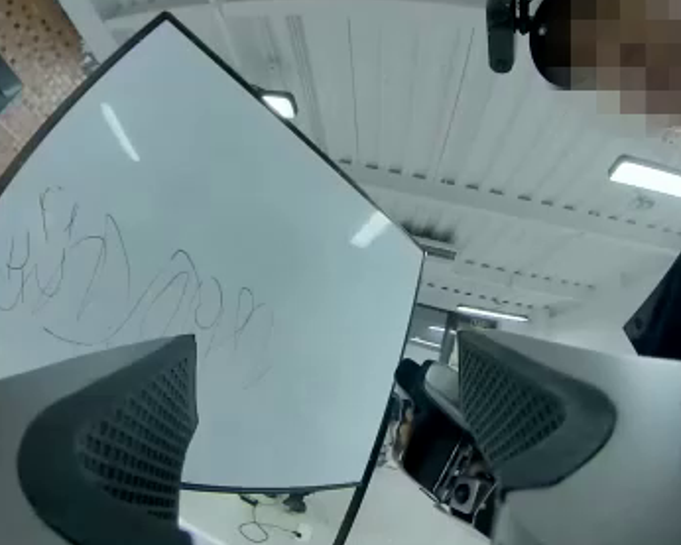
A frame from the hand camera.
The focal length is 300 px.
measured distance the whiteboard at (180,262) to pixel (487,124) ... 2.11 metres
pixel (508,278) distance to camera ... 4.15 metres
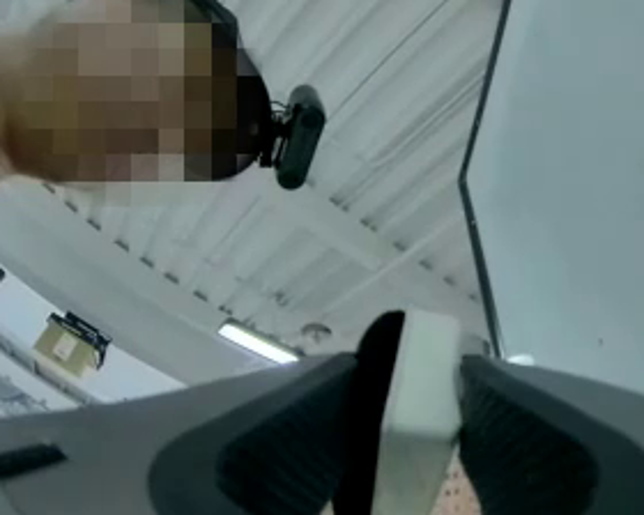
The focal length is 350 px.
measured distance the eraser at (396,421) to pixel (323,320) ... 2.75 metres
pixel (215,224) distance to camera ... 2.31 metres
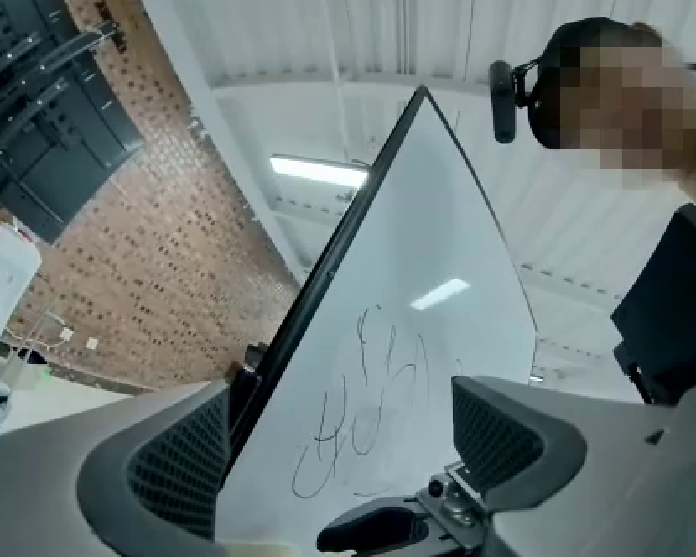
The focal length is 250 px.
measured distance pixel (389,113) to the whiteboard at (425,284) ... 1.75 metres
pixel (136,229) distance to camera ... 1.65 metres
